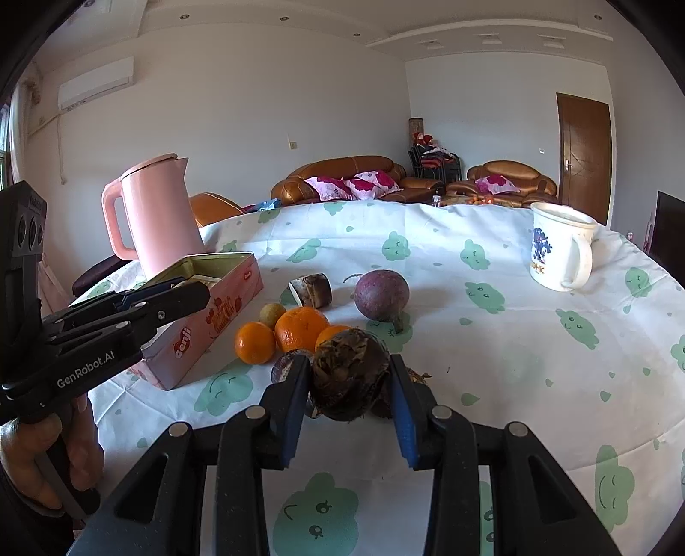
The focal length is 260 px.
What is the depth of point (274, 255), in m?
0.44
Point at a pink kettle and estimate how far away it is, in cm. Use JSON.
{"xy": [153, 192], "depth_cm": 33.5}
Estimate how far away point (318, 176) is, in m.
2.60
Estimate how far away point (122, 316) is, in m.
0.09
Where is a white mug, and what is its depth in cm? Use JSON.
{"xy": [562, 232], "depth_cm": 22.1}
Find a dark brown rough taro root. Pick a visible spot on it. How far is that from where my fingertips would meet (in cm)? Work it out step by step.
Where the fingertips would meet: at (347, 366), depth: about 12.9 cm
Dark brown rough taro root: at (350, 365), depth: about 10.1 cm
Forward = object depth - fingertip depth = 10.1 - 12.9 = -2.8 cm
Right of the fingertips: about 0.1 cm
Down from the fingertips: about -0.8 cm
Straight-line distance = sqrt(forward^2 + right^2 + down^2) = sqrt((-2.8)^2 + 0.1^2 + (-0.8)^2) = 2.9 cm
